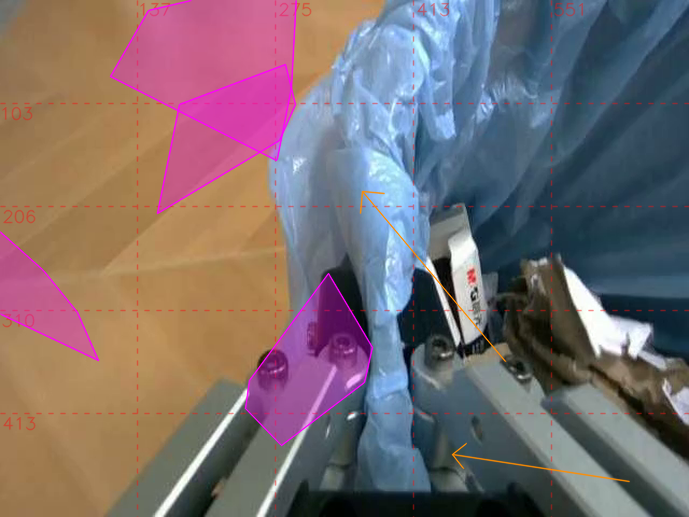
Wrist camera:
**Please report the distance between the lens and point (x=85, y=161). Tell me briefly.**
About 0.685 m from the camera.

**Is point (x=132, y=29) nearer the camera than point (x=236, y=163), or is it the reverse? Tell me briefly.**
Point (x=236, y=163), I think.

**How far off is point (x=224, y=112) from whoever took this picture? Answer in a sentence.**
It's roughly 0.772 m from the lens.

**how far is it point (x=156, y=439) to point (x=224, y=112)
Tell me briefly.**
Straight line: 0.536 m.

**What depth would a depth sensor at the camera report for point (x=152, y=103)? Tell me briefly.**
0.783 m.

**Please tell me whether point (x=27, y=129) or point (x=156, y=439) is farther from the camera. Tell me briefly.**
Point (x=27, y=129), I'd say.

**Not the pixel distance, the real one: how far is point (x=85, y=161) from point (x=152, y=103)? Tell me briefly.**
Around 0.172 m.

